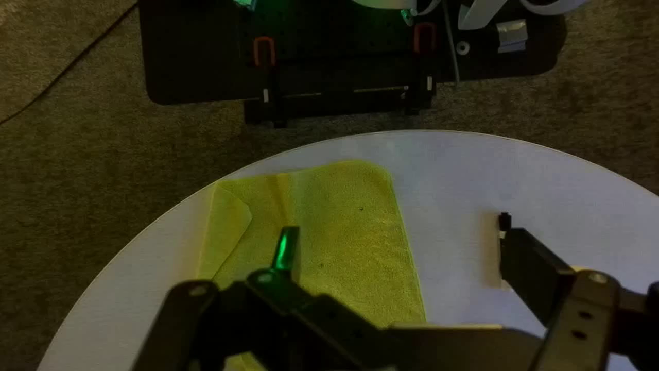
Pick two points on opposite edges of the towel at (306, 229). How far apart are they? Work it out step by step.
Real span ≈ 31.8 cm
Edge pixels: (210, 210), (410, 251)
Span in the image = √((410 - 210)² + (251 - 210)²) = 204 px
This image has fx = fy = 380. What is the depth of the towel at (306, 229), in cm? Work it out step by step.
Depth = focal length · real span / span in the image = 380 · 31.8 / 204 = 59.2 cm
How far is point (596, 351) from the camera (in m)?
0.080
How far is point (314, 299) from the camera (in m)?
0.098
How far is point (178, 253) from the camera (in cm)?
60.3
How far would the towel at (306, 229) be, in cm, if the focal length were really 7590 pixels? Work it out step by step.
Depth = focal length · real span / span in the image = 7590 · 31.8 / 204 = 1183.1 cm
